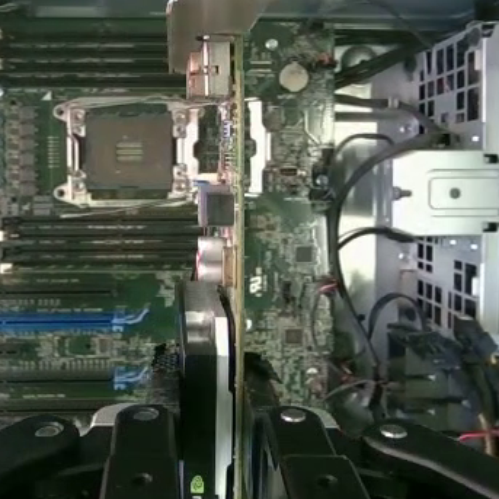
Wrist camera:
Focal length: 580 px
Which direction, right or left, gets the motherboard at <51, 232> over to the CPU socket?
right
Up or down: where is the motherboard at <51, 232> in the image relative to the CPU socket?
down
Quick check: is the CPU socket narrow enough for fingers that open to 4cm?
no
